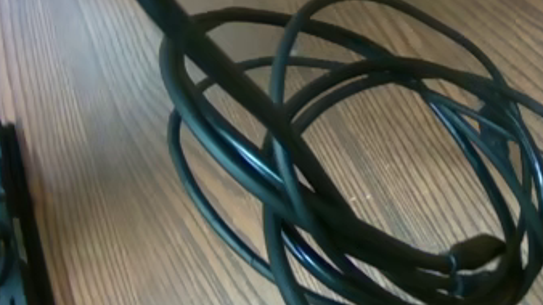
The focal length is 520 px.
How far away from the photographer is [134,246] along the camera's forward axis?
43.7 cm

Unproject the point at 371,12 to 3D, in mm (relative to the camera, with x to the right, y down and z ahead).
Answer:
(73, -101, 371)

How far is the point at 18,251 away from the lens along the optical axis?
1.556ft

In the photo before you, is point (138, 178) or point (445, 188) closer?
point (445, 188)

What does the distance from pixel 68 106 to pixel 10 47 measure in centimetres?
14.8

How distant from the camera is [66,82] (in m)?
0.552

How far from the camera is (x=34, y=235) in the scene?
0.503m

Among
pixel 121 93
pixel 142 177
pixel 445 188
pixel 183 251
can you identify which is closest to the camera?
pixel 445 188

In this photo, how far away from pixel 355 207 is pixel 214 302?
0.411 ft

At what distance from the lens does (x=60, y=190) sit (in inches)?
20.08

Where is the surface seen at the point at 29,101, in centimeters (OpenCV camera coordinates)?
(-24.2, -5.1, 57.8)

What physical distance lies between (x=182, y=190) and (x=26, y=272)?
0.516 ft

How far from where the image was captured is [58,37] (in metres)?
0.585

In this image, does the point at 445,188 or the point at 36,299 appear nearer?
the point at 445,188

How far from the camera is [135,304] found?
419mm

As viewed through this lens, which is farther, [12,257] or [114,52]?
[114,52]

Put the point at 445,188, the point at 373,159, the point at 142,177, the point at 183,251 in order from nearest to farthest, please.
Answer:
1. the point at 445,188
2. the point at 373,159
3. the point at 183,251
4. the point at 142,177

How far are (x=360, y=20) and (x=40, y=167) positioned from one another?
0.341 metres

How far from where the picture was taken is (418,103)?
330 millimetres

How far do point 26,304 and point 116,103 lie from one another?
0.600ft

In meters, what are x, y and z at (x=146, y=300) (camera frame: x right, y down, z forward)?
(-0.093, 0.114, 0.413)

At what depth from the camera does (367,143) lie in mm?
343
